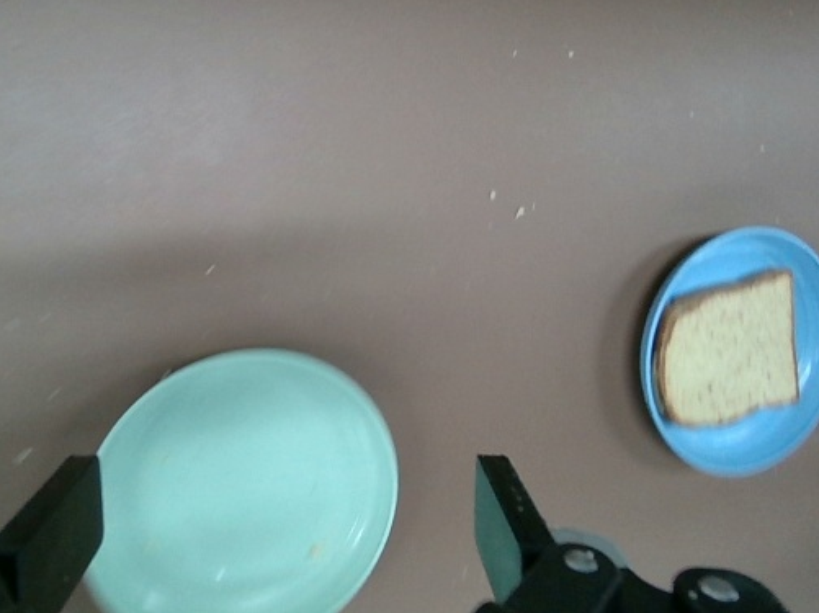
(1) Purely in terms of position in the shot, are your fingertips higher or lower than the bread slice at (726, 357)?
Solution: Lower.
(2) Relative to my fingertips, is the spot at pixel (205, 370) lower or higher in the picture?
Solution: Higher.
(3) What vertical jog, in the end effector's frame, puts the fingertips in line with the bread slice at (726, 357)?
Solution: Down 64 millimeters.
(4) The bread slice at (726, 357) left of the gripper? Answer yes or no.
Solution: No.
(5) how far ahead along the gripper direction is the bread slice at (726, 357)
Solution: 314 millimeters.
